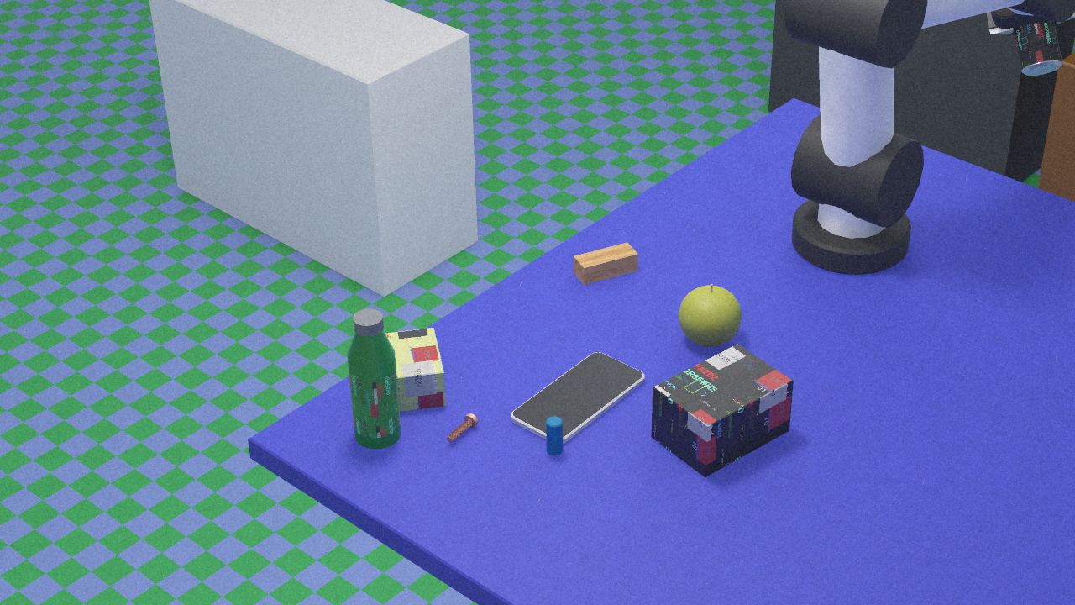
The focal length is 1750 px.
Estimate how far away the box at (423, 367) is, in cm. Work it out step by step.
Real size: about 4.8 cm
Edge pixels: (397, 372), (441, 364)
Size in pixels = sqrt((441 - 397)^2 + (372 - 364)^2) = 45 px
Distance from the camera = focal length * real size / size in pixels = 1750 * 4.8 / 45 = 186.7 cm
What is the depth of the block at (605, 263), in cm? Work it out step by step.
Real size: about 8.0 cm
Edge pixels: (573, 271), (638, 255)
Size in pixels = sqrt((638 - 573)^2 + (271 - 255)^2) = 67 px
Distance from the camera = focal length * real size / size in pixels = 1750 * 8.0 / 67 = 209.0 cm
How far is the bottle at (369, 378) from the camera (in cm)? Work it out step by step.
Real size: about 4.9 cm
Edge pixels: (349, 380), (397, 376)
Size in pixels = sqrt((397 - 349)^2 + (380 - 376)^2) = 48 px
Distance from the camera = focal length * real size / size in pixels = 1750 * 4.9 / 48 = 178.6 cm
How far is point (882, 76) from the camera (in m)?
1.940
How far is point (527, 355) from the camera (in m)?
1.954
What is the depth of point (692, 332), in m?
1.934
